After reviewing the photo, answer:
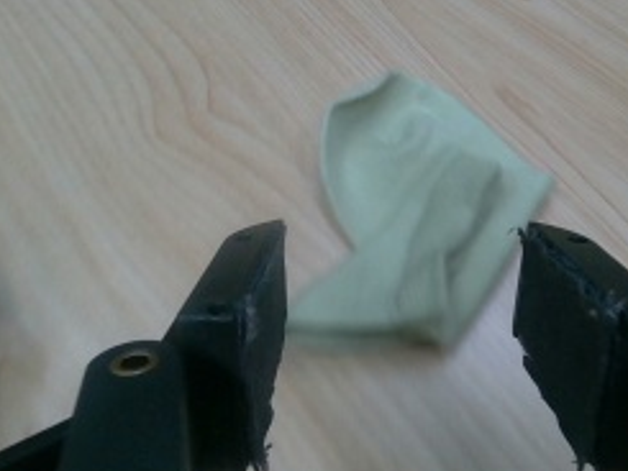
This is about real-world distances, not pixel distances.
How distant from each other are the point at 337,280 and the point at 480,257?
55mm

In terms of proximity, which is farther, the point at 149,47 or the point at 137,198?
the point at 149,47

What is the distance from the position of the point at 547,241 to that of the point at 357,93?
15.3 centimetres

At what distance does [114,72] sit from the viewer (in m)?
0.268

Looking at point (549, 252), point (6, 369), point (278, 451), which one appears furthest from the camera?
point (6, 369)

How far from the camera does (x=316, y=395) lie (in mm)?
185

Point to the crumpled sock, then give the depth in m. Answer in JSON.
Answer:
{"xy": [421, 218], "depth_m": 0.200}

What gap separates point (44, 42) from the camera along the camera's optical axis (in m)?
0.282

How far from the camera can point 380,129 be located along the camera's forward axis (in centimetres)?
23.6

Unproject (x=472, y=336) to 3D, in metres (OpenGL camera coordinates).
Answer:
(0.055, -0.035, -0.189)

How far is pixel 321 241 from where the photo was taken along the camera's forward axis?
21.3cm

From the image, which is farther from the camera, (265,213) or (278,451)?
(265,213)

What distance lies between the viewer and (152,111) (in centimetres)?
25.3

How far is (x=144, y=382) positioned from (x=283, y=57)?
221mm

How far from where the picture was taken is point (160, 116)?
0.251 metres

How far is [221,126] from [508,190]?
0.124 m

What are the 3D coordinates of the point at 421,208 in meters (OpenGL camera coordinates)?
(0.040, 0.010, -0.203)

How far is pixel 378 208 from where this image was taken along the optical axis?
0.216 m
